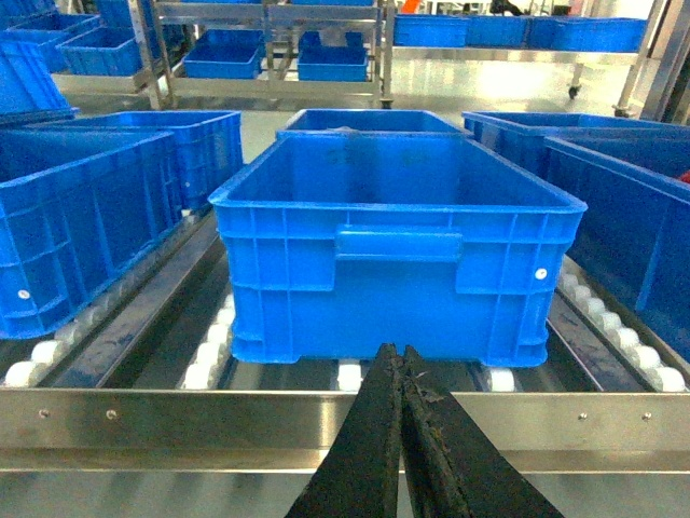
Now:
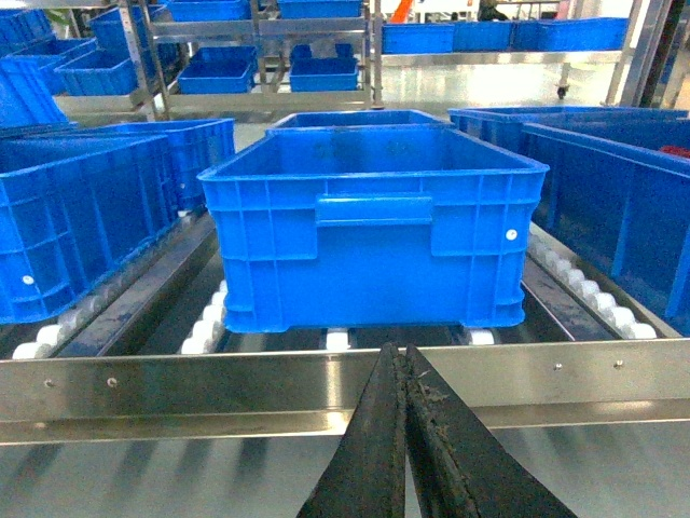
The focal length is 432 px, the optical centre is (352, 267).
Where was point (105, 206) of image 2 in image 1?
[106, 211]
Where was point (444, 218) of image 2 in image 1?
[472, 255]
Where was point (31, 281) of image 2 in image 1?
[27, 295]
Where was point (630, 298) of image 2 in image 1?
[655, 337]
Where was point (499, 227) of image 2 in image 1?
[529, 266]
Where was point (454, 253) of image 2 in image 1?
[479, 290]
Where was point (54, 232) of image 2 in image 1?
[53, 243]
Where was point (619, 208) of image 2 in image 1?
[648, 241]
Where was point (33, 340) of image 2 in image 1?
[28, 358]
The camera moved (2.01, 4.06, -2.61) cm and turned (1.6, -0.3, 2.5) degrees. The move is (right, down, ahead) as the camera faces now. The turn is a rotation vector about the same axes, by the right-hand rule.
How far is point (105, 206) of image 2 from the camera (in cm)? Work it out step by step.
Same point in image 1: (106, 211)
Lens distortion: small
With the camera's turn undone = (106, 211) rotated by (-1.6, 0.3, -2.5) degrees = (108, 234)
Shift in y = 234 - 206 = 28 px
Pixels from centre = 234 - 267 = -33 px
Depth = (focal length * move down - pixels from centre * move ahead) / shift = (432 * 4.06 - (-33) * (-2.61)) / 28 = (1753.92 - 86.13) / 28 = 1667.79 / 28 = 59.6 cm
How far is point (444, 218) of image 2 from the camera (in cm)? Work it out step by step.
Same point in image 1: (472, 255)
Lens distortion: small
With the camera's turn undone = (472, 255) rotated by (-1.6, 0.3, -2.5) degrees = (474, 262)
Shift in y = 262 - 218 = 44 px
Pixels from centre = 262 - 267 = -5 px
Depth = (focal length * move down - pixels from centre * move ahead) / shift = (432 * 4.06 - (-5) * (-2.61)) / 44 = (1753.92 - 13.05) / 44 = 1740.87 / 44 = 39.6 cm
